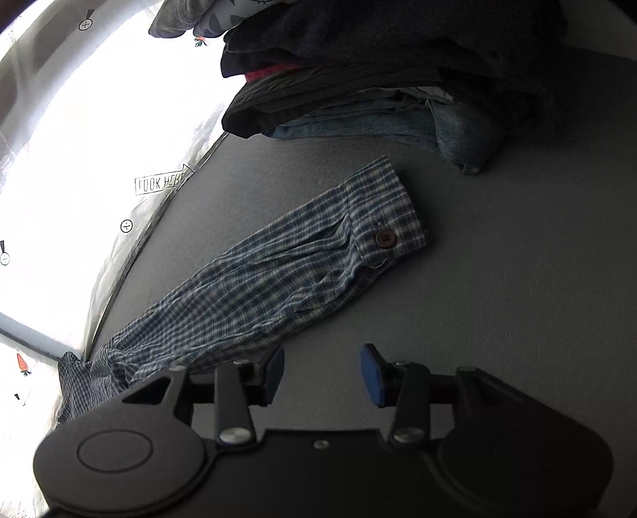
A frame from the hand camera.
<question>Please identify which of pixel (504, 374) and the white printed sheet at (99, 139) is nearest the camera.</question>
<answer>pixel (504, 374)</answer>
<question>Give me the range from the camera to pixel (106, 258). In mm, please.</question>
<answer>about 487 millimeters</answer>
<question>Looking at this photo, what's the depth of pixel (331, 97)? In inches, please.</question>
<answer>about 8.5 inches</answer>
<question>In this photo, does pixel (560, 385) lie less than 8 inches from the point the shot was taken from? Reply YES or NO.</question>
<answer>YES</answer>
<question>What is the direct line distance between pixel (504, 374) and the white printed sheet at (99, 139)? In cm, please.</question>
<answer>about 63.6 centimeters</answer>
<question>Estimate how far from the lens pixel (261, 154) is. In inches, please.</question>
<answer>about 15.1 inches</answer>
